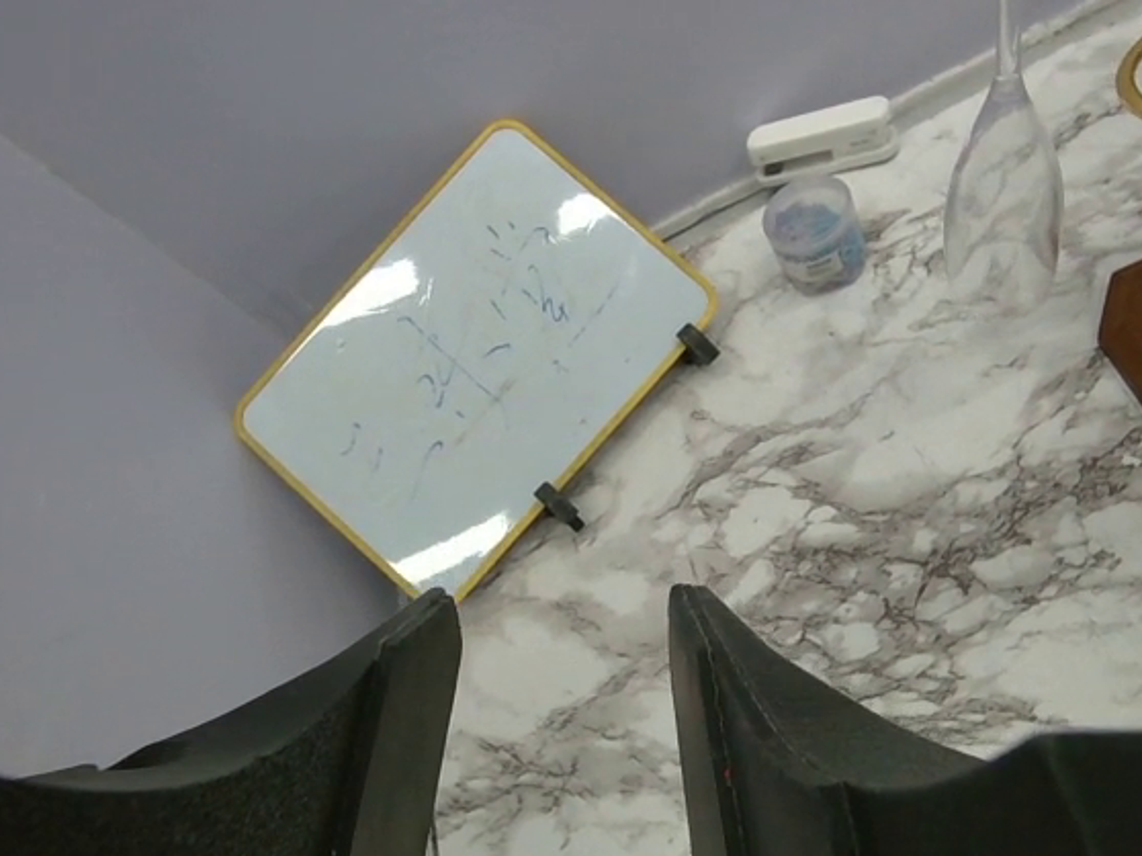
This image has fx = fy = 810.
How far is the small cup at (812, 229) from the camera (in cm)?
53.8
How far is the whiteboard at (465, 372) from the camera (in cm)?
56.7
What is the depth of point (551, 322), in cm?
56.0
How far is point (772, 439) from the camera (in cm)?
52.6
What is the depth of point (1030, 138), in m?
0.352
